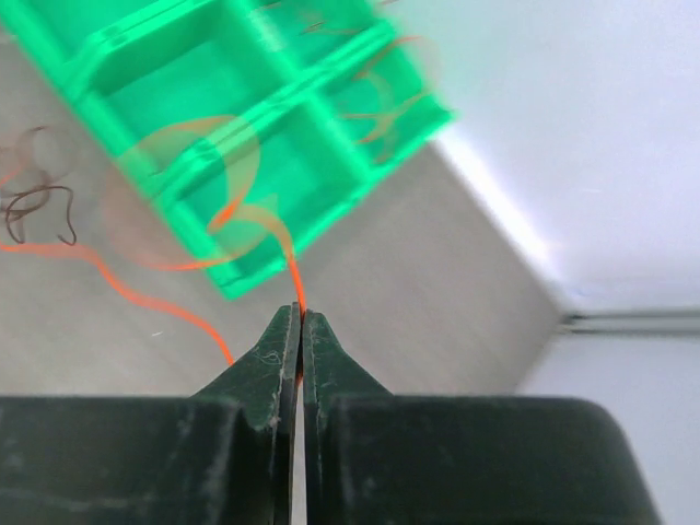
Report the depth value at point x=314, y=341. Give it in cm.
10.9 cm
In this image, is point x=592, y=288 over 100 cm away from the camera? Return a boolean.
false
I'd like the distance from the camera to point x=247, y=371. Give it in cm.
9.1 cm
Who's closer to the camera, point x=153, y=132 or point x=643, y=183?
point x=153, y=132
